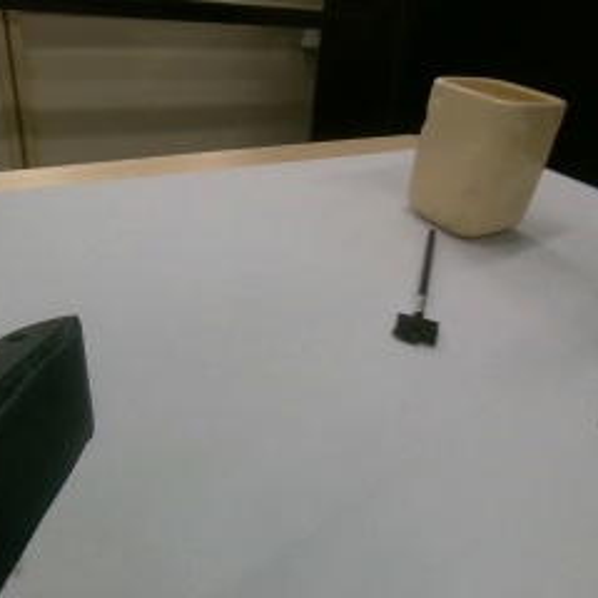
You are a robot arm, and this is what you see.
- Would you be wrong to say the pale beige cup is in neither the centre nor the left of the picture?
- No.
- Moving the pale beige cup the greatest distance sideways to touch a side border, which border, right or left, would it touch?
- Left.
